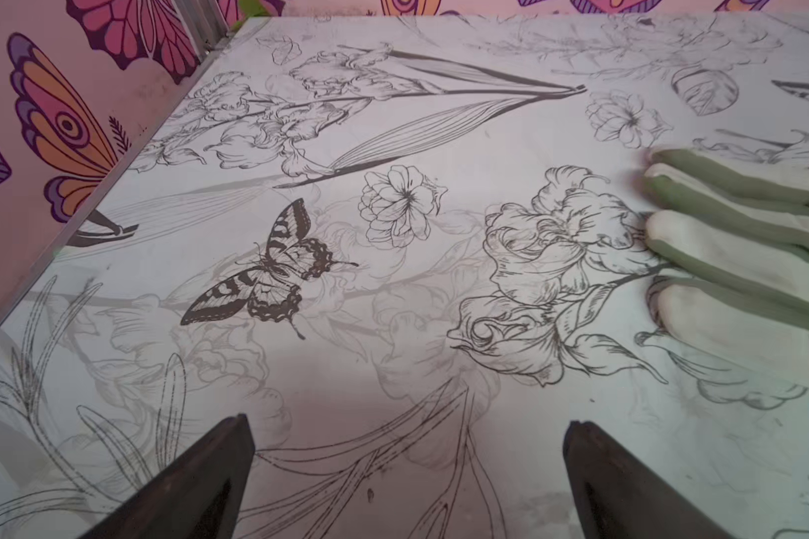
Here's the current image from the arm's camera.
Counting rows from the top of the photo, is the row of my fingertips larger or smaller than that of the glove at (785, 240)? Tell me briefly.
The row number is larger for the fingertips.
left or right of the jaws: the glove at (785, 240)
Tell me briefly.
Right, I think.
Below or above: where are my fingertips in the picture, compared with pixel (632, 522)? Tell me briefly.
In the picture, the fingertips are above pixel (632, 522).
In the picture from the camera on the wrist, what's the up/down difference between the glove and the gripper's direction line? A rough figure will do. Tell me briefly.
Estimate: 2 centimeters up.
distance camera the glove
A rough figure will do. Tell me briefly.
16 centimeters, roughly.
